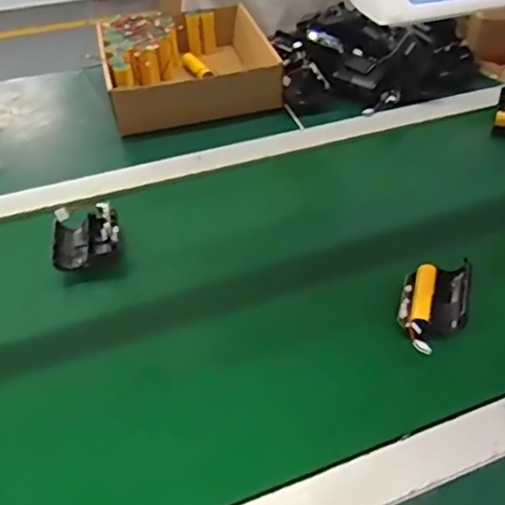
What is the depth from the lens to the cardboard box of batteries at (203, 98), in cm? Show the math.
Edge pixels: (104, 84), (279, 55)
Actual span parallel to the image plane ≈ 26.8 cm
Apparent span = √((279 - 104)² + (84 - 55)²) = 177 px
Focal length ≈ 600 px
Distance from the camera = focal length · actual span / apparent span = 600 · 26.8 / 177 = 90.8 cm
